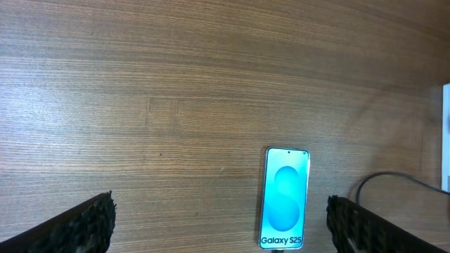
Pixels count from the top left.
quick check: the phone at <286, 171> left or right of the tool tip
right
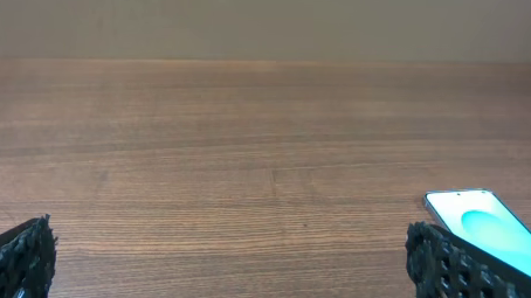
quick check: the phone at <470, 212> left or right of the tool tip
right
